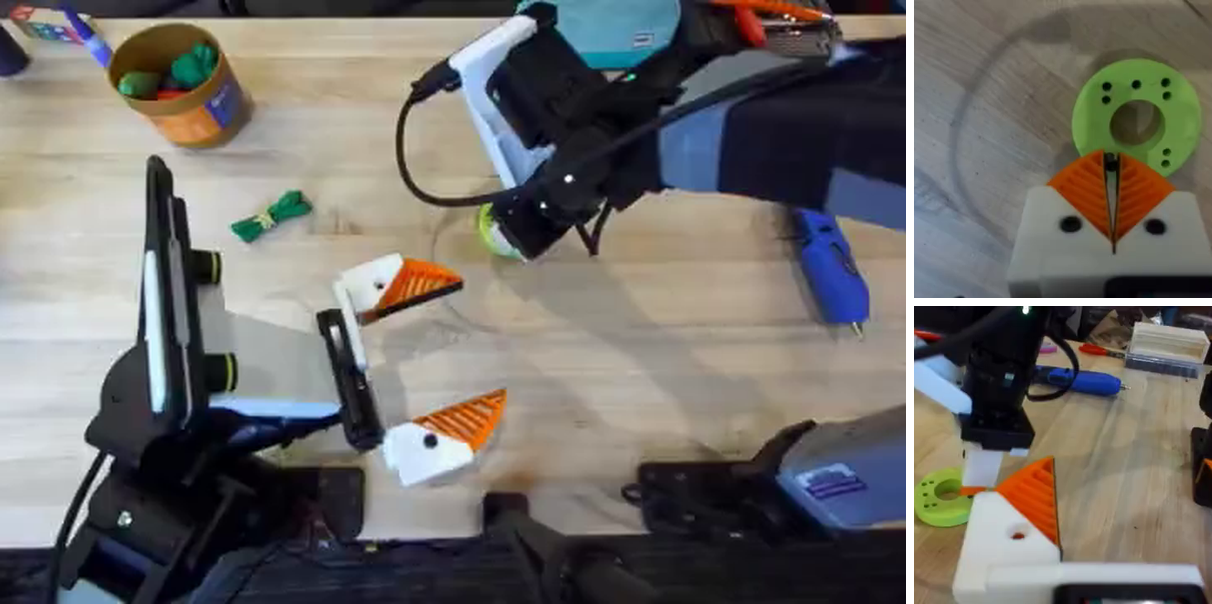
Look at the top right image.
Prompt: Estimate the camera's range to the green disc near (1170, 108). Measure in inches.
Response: about 7.7 inches

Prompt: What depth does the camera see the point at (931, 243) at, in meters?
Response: about 0.267 meters

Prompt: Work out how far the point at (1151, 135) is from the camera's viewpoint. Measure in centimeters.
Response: about 20.8 centimeters

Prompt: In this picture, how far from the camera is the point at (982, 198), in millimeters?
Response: about 248 millimeters

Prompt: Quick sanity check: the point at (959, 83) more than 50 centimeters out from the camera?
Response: no

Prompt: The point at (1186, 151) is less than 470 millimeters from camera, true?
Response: yes

